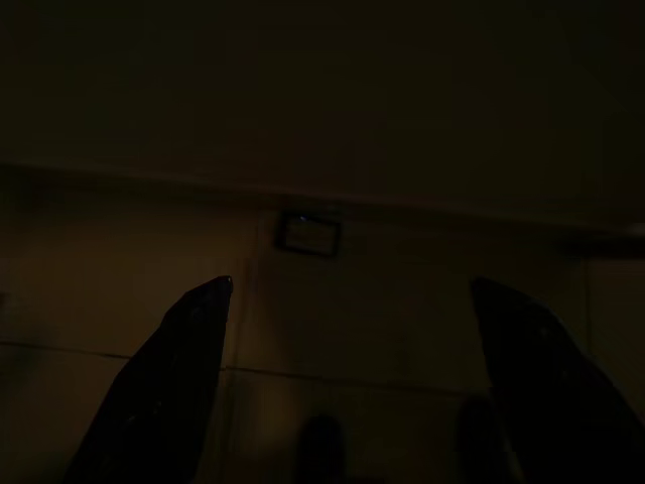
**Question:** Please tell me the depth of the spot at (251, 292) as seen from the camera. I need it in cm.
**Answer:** It's about 66.9cm away.

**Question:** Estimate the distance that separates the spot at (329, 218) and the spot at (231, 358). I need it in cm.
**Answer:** Estimated: 27.4cm.

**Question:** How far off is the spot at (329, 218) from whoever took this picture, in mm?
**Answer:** Estimated at 692mm.

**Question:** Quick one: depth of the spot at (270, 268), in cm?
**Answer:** Roughly 67.9cm from the viewpoint.

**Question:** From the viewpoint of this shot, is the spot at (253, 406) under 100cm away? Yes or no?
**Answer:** yes

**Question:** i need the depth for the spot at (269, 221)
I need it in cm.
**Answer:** The depth is 69.6cm.

